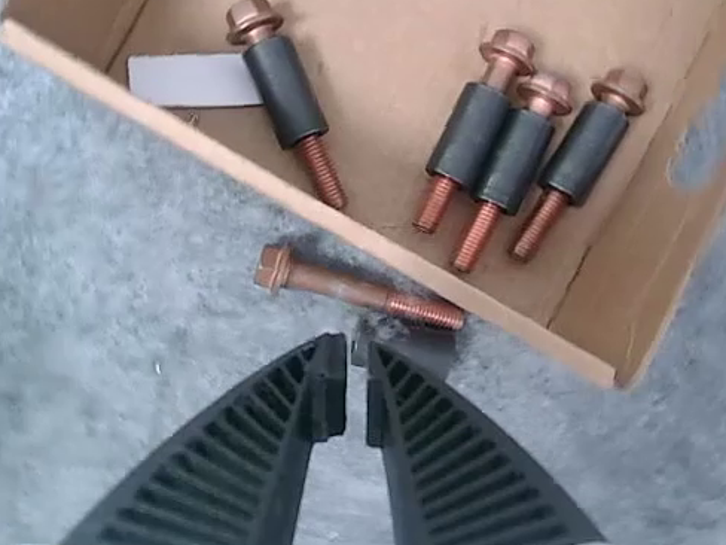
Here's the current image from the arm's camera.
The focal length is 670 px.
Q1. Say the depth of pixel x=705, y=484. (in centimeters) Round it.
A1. Its depth is about 25 centimeters.

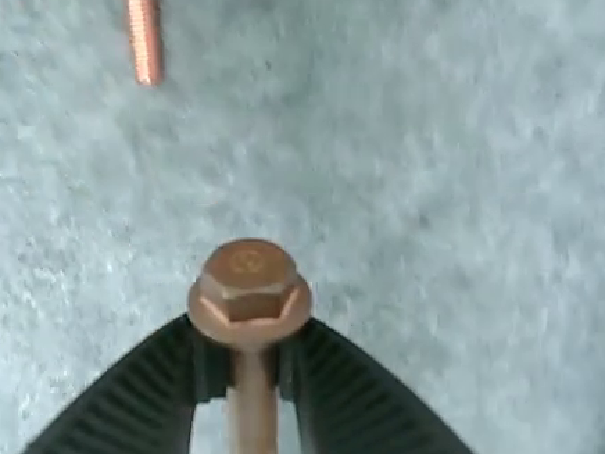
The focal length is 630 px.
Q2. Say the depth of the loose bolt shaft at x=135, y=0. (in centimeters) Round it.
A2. Its depth is about 19 centimeters.

